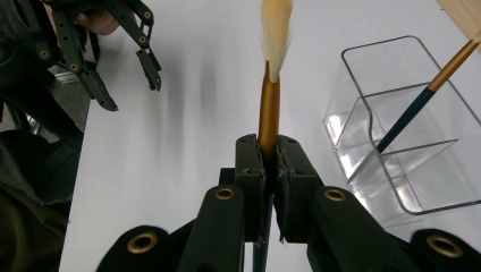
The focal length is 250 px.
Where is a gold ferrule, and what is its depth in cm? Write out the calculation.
Position in the image: (268, 137)
Opposite edges: (266, 159), (272, 82)
Size in the image = sqrt((272 - 266)**2 + (159 - 82)**2) = 77 px
Real size ~ 3.0 cm
Distance from the camera = focal length * real size / size in the image = 250 * 3.0 / 77 = 9.7 cm
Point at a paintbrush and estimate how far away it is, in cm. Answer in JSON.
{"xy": [446, 71], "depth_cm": 16.7}
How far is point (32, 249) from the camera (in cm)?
33.1
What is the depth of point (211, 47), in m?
0.36
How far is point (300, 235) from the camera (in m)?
0.08
